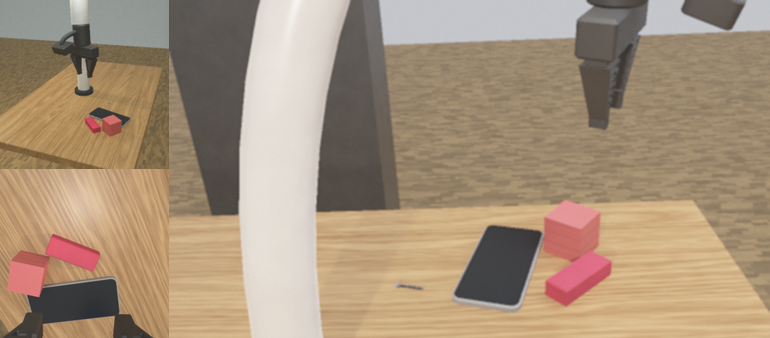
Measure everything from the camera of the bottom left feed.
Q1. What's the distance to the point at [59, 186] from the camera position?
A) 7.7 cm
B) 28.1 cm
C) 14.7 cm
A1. B)

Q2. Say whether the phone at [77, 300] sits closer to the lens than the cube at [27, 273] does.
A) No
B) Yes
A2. A)

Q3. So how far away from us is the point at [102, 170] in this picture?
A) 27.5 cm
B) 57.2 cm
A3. A)

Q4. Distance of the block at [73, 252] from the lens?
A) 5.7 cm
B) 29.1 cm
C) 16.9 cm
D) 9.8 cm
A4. B)

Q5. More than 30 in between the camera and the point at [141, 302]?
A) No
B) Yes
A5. A)

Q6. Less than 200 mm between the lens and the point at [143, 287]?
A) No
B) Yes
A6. A)

